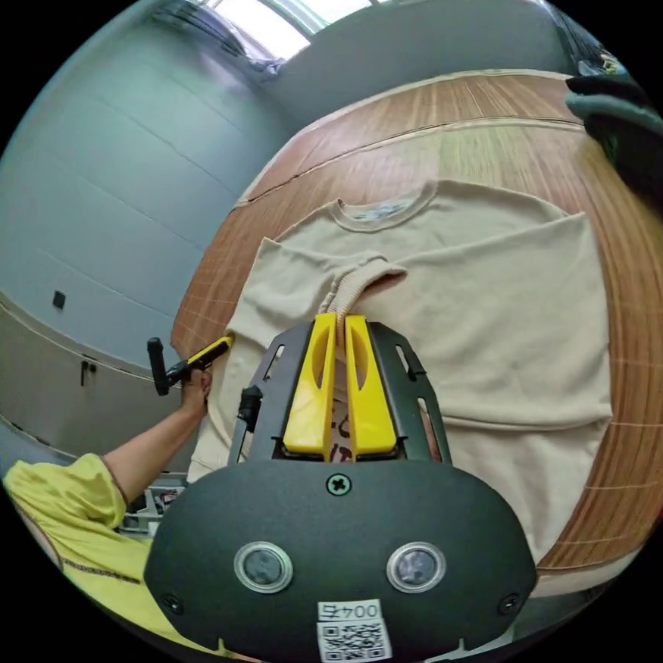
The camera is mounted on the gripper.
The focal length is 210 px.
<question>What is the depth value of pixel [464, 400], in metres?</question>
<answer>0.208 metres</answer>
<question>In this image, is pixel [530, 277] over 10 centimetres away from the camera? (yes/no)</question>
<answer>Yes</answer>
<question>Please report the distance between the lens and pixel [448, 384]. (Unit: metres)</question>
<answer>0.224 metres</answer>
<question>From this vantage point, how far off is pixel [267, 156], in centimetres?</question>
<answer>163.5 centimetres</answer>
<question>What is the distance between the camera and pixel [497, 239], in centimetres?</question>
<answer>23.3 centimetres</answer>
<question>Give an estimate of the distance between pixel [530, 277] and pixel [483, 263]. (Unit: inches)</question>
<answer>2.7 inches</answer>
